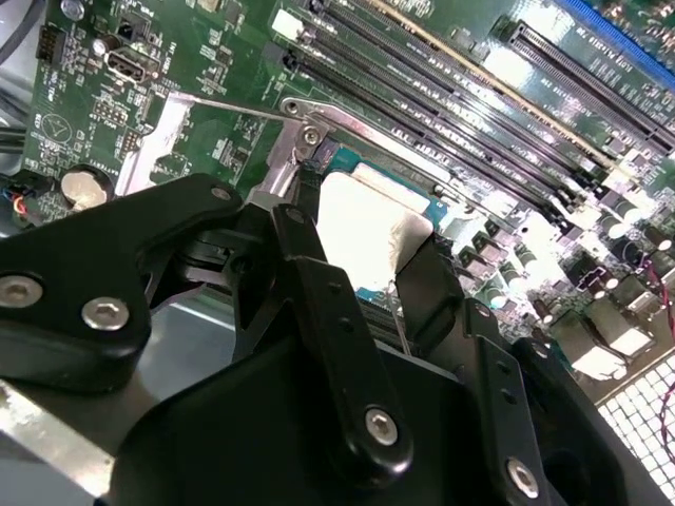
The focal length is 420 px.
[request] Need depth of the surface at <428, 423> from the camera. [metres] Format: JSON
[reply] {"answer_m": 0.08}
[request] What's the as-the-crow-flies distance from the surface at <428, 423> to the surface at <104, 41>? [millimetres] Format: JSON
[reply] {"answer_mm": 166}
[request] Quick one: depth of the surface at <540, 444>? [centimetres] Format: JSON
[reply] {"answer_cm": 10}
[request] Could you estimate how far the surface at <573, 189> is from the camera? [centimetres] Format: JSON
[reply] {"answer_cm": 19}
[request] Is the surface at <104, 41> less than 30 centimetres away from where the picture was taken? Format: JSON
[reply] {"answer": true}
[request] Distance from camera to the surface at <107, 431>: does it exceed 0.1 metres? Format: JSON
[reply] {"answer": false}
